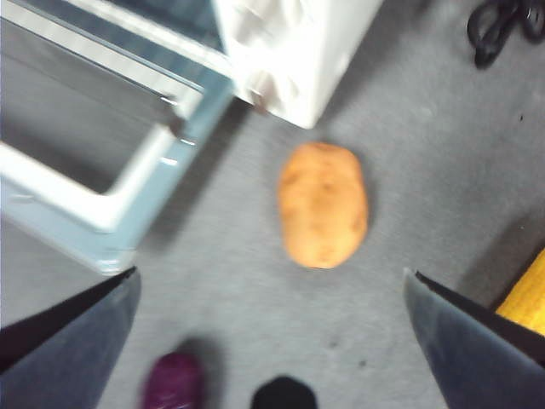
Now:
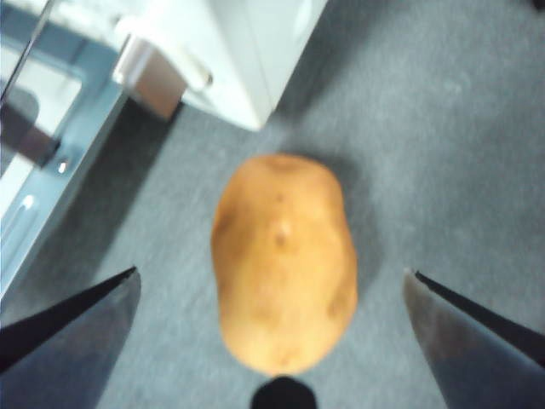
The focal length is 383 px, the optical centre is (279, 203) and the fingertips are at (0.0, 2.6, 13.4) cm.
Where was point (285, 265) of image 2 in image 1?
[329, 200]
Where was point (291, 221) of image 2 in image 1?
[333, 176]
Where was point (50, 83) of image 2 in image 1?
[183, 92]
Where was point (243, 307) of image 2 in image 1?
[303, 224]
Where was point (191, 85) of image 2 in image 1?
[280, 99]
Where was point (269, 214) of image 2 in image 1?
[322, 172]
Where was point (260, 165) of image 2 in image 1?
[312, 147]
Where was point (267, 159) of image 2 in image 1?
[315, 145]
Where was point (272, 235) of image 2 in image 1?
[322, 184]
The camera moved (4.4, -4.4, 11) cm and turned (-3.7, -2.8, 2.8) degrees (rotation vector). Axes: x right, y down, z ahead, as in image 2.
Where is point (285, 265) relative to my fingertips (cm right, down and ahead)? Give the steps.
Same point in image 1: (329, 200)
Lens distortion: small
Without the rotation = (329, 200) rotated by (3.7, 2.8, -2.8) degrees = (348, 172)
Disparity in y = 172 − 265 = -93 px
Pixels from centre = 172 − 203 = -31 px
Depth = (focal length × move down − pixels from centre × move ahead) / disparity = (383 × (-4.4) − (-31) × 11) / (-93) = (-1685.2 − (-341)) / (-93) = -1344.2 / (-93) = 14.5 cm
Right of the camera = (x − centre x) × depth / focal length = (285 − 279) × 14.5 / 383 = 0.2 cm
Down from the camera = (y − centre y) × depth / focal length = (265 − 203) × 14.5 / 383 = 2.3 cm
From the fingertips = (right, down, depth) − fingertips = (0.2, 2.3, 14.5) − (0.0, 2.6, 13.4) = (0.2, -0.3, 1.1) cm
If I closed now, would that point be between the fingertips? maybe
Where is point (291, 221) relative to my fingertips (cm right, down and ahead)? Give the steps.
Same point in image 1: (333, 176)
Lens distortion: small
Without the rotation = (333, 176) rotated by (3.7, 2.8, -2.8) degrees = (351, 148)
Disparity in y = 148 − 221 = -73 px
Pixels from centre = 148 − 203 = -55 px
Depth = (focal length × move down − pixels from centre × move ahead) / disparity = (383 × (-4.4) − (-55) × 11) / (-73) = (-1685.2 − (-605)) / (-73) = -1080.2 / (-73) = 14.8 cm
Right of the camera = (x − centre x) × depth / focal length = (291 − 279) × 14.8 / 383 = 0.5 cm
Down from the camera = (y − centre y) × depth / focal length = (221 − 203) × 14.8 / 383 = 0.7 cm
From the fingertips = (right, down, depth) − fingertips = (0.5, 0.7, 14.8) − (0.0, 2.6, 13.4) = (0.5, -1.9, 1.4) cm
If I closed now, would that point be between the fingertips? no
